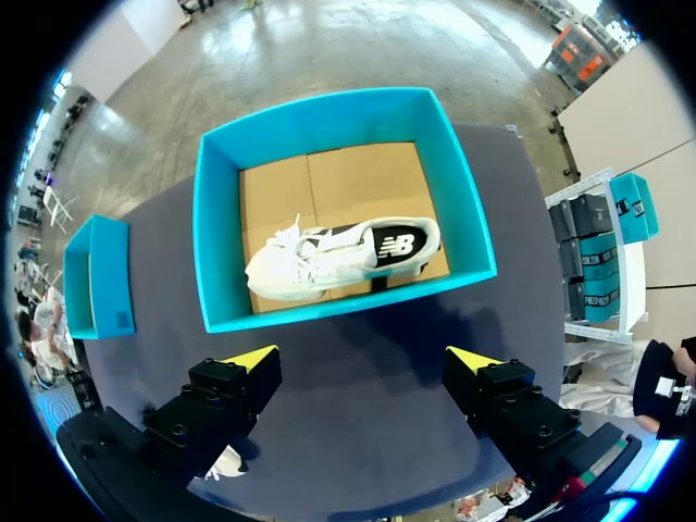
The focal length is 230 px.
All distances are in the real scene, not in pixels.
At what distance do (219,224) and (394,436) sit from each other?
1.631 ft

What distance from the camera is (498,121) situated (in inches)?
51.41

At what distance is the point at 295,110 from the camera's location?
27.1cm

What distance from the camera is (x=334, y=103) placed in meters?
0.277

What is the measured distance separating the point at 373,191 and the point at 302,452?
545mm

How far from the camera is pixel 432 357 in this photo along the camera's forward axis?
0.377m

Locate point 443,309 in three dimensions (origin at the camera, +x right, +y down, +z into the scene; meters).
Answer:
(0.141, 0.074, 0.384)

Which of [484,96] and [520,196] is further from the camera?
[484,96]

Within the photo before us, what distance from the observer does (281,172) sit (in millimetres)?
385

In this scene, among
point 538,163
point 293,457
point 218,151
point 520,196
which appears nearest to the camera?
point 218,151

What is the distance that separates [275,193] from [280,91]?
5.040 feet

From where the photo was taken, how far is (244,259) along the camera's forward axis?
1.223ft

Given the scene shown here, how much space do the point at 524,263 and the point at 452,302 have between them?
194 mm

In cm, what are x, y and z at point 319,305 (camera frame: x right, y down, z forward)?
(-5.9, 5.1, 30.2)

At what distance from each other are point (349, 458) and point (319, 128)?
632 mm

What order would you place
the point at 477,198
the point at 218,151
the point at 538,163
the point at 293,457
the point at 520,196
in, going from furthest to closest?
1. the point at 538,163
2. the point at 520,196
3. the point at 293,457
4. the point at 218,151
5. the point at 477,198

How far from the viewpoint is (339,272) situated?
27.9cm

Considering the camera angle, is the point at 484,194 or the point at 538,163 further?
the point at 538,163

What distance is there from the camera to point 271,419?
35.7cm

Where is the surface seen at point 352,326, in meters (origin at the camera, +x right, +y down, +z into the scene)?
(-0.018, 0.100, 0.377)

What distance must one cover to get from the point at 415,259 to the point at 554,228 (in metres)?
1.330

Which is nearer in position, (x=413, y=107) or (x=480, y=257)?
(x=480, y=257)

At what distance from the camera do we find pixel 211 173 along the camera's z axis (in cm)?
27.8
